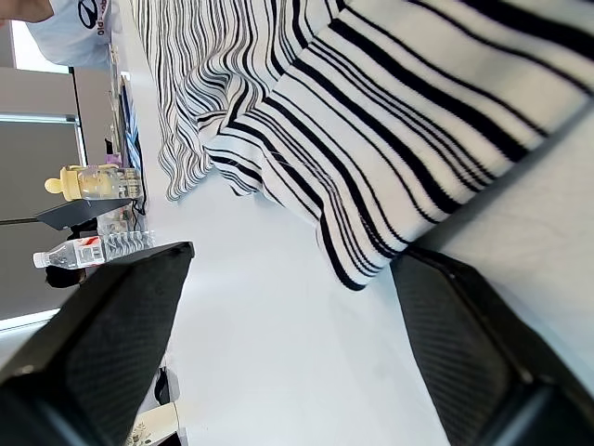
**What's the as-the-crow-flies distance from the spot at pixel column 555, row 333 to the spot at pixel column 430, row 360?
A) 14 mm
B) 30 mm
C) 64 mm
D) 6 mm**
B

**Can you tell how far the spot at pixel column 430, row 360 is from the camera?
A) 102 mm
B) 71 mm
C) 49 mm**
B

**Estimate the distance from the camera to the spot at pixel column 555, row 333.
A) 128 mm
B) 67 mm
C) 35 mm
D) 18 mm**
B

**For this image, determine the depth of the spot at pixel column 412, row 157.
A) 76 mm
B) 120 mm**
A

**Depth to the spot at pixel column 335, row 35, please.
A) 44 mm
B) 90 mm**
B

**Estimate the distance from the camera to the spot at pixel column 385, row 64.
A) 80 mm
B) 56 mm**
A

